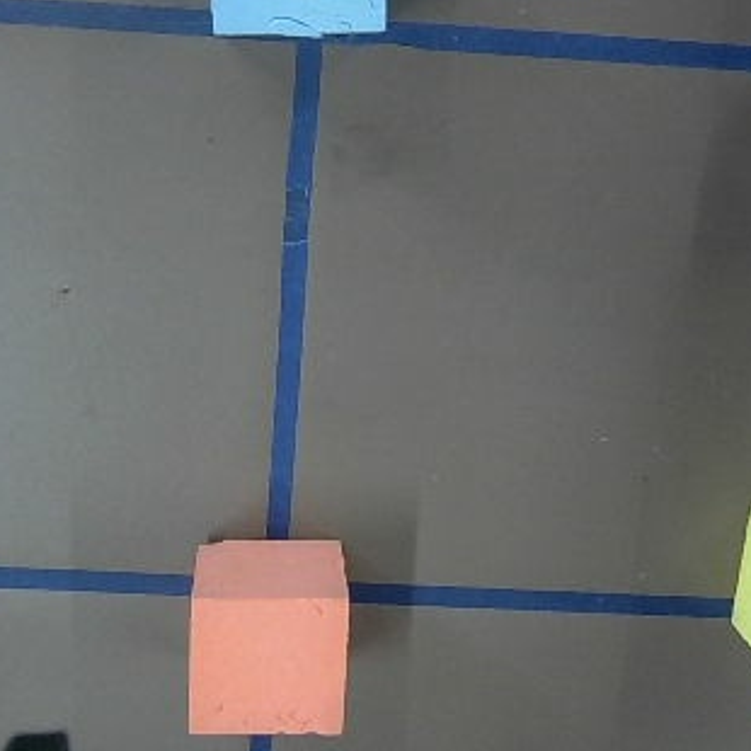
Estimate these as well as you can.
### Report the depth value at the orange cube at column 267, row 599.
43.1 cm.

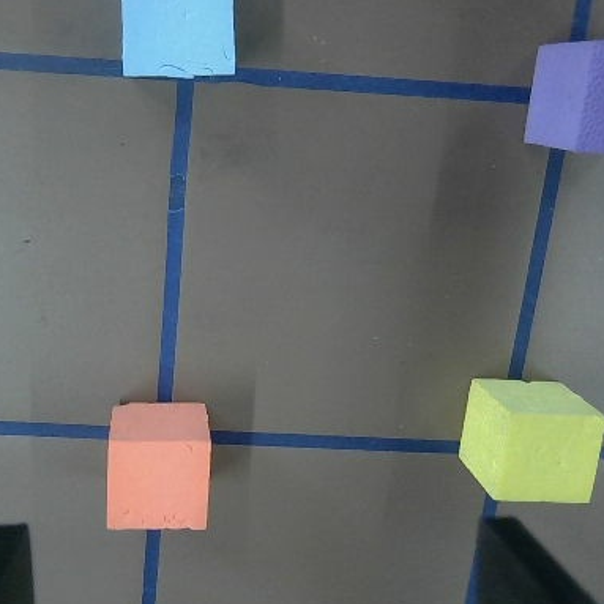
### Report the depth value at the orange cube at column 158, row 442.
43.2 cm.

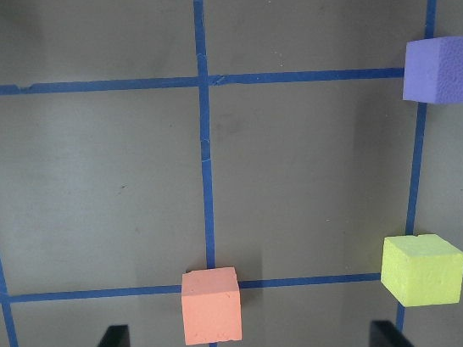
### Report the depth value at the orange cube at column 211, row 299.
40.8 cm.

